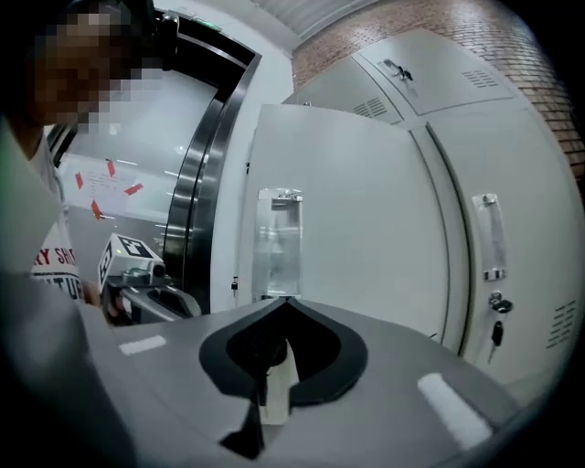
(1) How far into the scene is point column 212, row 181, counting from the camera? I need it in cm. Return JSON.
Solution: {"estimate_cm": 49.6}
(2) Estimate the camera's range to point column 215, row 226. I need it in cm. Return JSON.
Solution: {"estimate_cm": 50.8}
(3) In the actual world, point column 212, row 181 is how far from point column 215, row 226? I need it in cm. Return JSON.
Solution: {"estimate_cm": 18.3}
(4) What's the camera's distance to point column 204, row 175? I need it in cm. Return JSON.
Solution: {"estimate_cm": 47.3}
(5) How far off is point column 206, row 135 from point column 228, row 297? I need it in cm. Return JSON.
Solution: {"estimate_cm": 91.0}
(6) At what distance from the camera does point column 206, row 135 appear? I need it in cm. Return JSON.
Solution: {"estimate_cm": 66.2}
